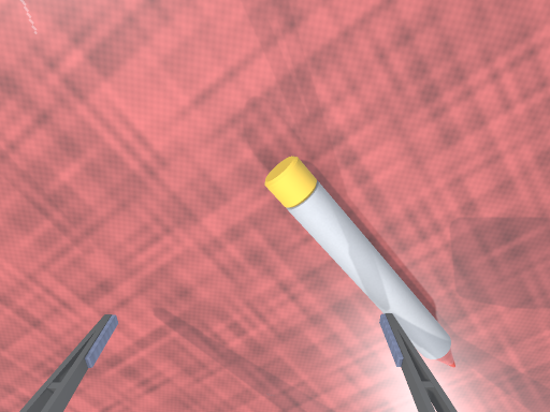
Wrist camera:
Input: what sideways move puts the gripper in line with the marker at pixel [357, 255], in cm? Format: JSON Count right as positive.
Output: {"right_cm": 3.6}
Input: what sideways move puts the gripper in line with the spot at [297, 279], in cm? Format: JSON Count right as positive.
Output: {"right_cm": 1.8}
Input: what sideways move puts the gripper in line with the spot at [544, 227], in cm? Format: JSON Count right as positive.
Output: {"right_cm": 10.6}
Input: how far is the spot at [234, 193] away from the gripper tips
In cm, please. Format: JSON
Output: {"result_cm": 4.5}
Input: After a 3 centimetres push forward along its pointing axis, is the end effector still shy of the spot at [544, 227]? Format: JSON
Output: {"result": false}
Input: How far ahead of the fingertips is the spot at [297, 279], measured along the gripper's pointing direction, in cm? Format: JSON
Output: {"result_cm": 1.4}
